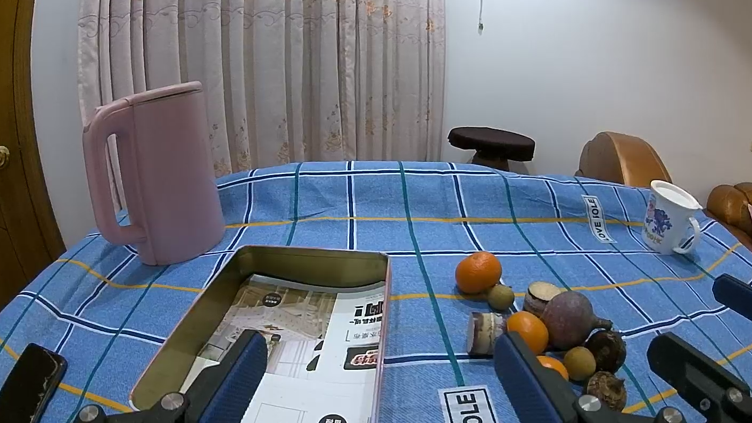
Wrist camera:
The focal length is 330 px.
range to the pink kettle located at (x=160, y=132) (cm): 29.1
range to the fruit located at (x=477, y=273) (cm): 29.4
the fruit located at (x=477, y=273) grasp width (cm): 4.7
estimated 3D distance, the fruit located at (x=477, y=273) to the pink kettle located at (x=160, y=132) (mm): 367
